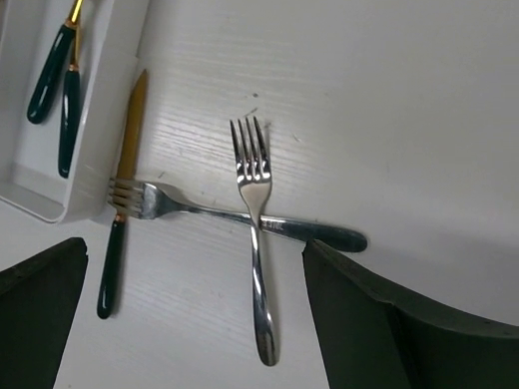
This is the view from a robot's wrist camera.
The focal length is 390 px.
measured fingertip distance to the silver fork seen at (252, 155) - 12.5 cm
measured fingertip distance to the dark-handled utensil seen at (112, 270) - 17.5 cm
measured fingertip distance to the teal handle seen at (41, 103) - 23.0 cm
